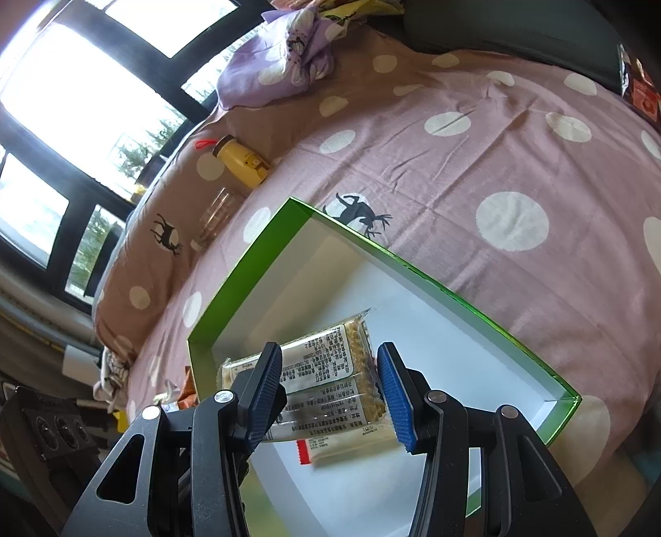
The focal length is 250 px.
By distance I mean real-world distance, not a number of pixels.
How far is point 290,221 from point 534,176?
0.27m

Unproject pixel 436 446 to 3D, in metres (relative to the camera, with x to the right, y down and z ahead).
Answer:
(0.030, 0.045, 0.055)

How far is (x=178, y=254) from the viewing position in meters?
0.57

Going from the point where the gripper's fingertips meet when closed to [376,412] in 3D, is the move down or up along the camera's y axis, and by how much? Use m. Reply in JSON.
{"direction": "down", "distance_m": 0.022}

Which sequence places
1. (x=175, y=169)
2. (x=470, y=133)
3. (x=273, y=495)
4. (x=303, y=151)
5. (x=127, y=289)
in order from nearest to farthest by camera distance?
(x=273, y=495) → (x=470, y=133) → (x=303, y=151) → (x=175, y=169) → (x=127, y=289)

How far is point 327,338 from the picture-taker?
12.5cm

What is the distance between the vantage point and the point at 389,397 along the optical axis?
0.09m

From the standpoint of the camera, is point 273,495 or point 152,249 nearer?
point 273,495

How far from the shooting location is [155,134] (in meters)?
0.91

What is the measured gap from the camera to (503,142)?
0.21 m

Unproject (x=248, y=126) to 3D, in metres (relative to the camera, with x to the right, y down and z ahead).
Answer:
(-0.180, -0.355, 0.480)

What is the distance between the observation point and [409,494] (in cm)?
13.0

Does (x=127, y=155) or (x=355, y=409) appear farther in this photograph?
(x=127, y=155)

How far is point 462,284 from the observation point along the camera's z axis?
18.4 cm

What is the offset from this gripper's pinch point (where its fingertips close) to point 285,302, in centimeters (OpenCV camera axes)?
(-5.1, -1.4, 16.6)

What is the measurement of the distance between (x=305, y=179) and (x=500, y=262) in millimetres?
325

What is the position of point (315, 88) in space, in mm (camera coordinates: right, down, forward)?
(-30, -454, 468)

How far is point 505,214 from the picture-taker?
0.602ft

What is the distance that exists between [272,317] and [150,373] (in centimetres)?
43.5

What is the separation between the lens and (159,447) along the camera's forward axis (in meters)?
0.05

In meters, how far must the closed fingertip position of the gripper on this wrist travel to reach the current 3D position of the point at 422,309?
0.10

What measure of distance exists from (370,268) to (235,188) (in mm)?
439

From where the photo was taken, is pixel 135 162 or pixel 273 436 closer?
pixel 273 436

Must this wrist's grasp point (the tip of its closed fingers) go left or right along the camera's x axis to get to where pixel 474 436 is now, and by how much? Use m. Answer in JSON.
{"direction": "right", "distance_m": 0.047}

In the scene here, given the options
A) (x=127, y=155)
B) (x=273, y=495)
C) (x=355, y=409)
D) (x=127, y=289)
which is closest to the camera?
(x=355, y=409)

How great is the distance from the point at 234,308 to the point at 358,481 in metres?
0.22

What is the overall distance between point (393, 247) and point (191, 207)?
0.52m
